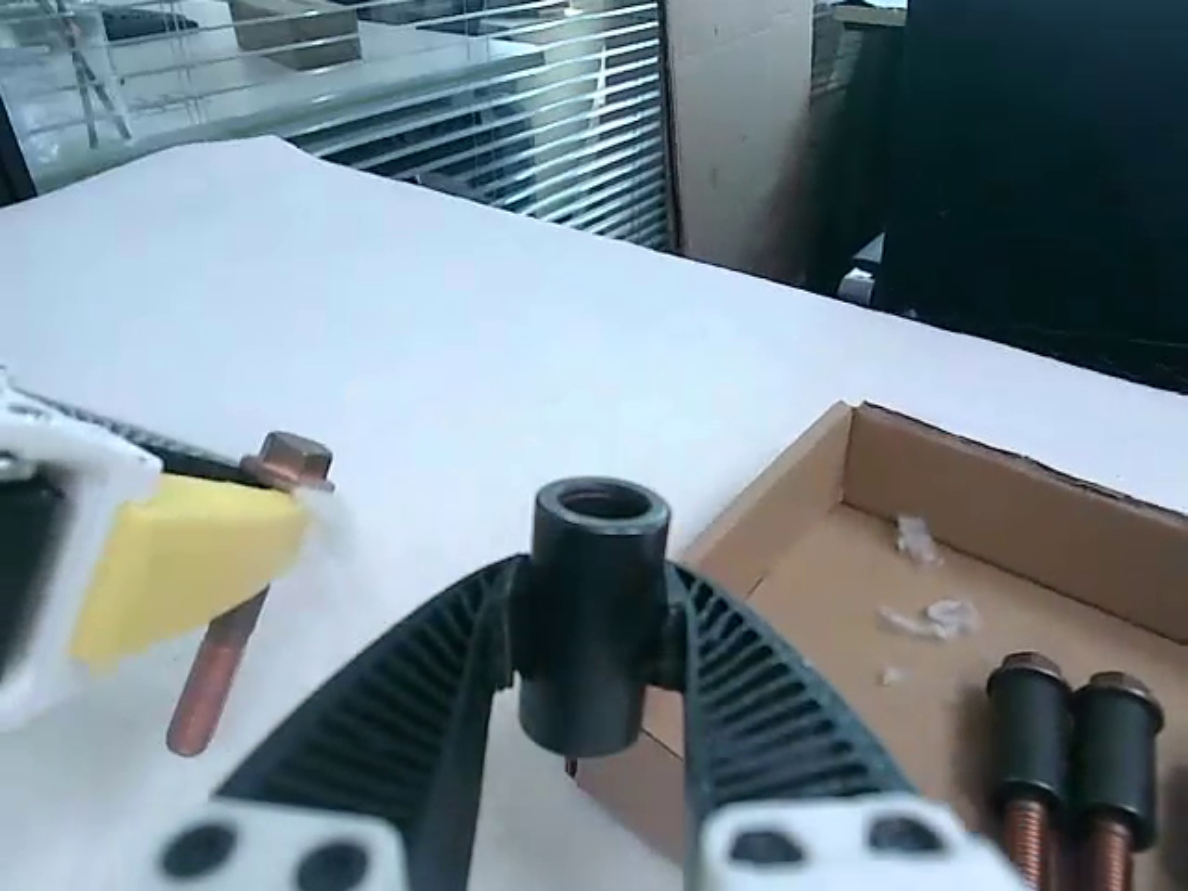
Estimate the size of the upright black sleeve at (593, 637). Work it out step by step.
Physical span: about 4.4 cm
Edges: (582, 756), (609, 478)
Span in the image = sqrt((609 - 582)^2 + (756 - 478)^2) = 279 px
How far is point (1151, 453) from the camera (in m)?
0.37
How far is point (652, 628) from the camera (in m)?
0.13
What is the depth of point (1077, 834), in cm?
22.1
